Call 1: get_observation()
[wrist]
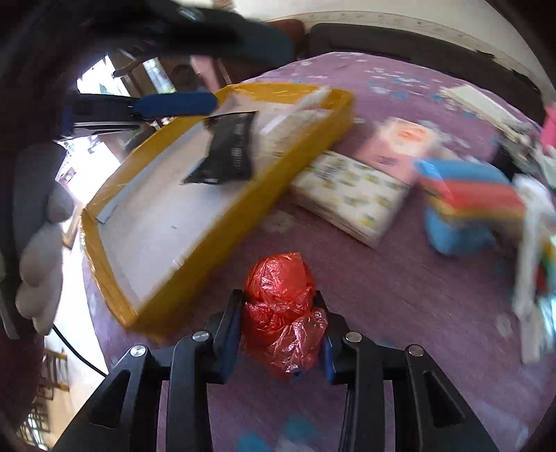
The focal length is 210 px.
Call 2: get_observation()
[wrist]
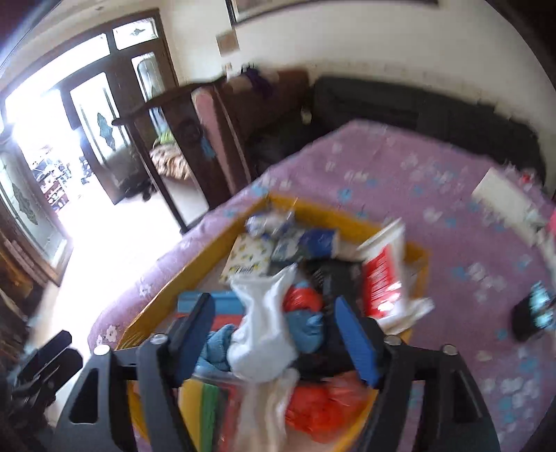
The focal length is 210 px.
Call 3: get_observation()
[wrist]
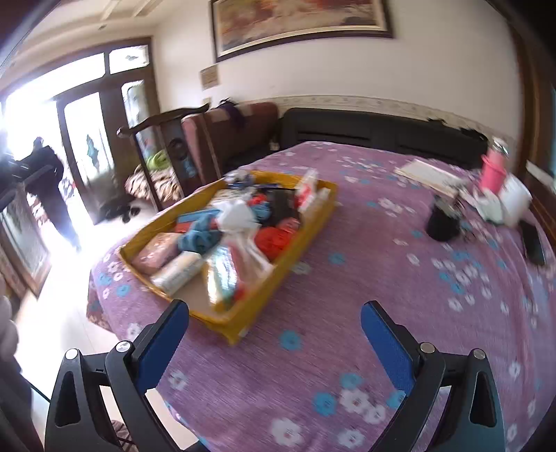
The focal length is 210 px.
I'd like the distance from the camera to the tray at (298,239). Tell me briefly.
About 25.5 cm.

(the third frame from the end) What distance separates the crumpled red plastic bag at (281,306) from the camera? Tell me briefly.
Roughly 9.2 cm.

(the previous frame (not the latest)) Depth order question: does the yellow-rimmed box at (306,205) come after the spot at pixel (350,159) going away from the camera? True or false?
false

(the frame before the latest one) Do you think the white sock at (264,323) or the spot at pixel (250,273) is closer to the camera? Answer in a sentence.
The white sock at (264,323) is closer to the camera.

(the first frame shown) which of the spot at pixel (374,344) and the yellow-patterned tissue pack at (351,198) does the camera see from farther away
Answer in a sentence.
The yellow-patterned tissue pack at (351,198) is the more distant one.

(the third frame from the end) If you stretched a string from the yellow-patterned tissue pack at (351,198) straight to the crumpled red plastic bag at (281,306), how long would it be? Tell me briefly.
Roughly 8.6 cm in a straight line.

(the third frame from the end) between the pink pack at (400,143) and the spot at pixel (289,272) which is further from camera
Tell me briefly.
The pink pack at (400,143).

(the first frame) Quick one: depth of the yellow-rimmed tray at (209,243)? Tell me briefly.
Depth: 12.7 cm.

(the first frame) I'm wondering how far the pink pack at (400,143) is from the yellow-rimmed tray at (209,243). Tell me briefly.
Looks like 17.3 cm.

